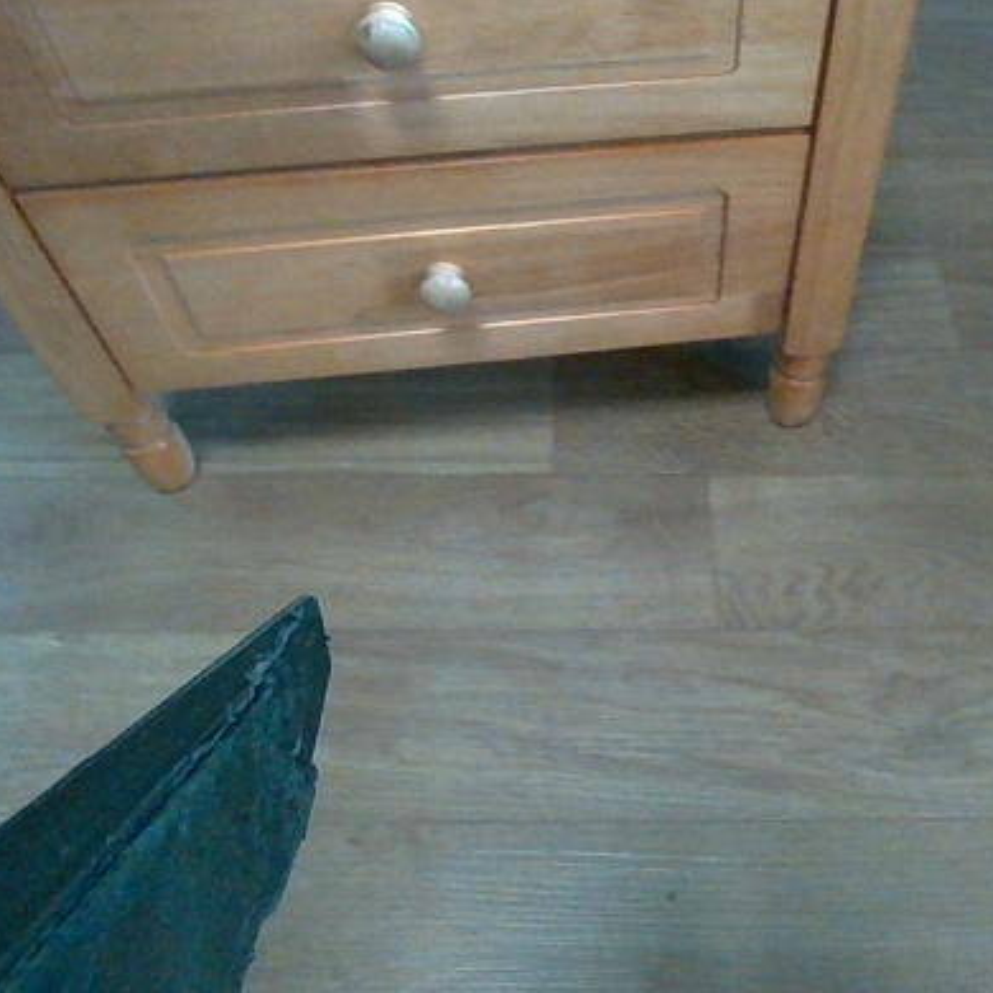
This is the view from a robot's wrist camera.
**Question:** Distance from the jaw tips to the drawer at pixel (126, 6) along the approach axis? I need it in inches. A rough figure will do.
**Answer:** 13

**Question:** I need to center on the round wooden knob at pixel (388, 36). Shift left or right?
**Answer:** left

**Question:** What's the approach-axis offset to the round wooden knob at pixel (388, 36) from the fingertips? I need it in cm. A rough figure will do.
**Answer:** 33

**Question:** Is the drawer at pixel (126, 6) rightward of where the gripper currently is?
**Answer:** No

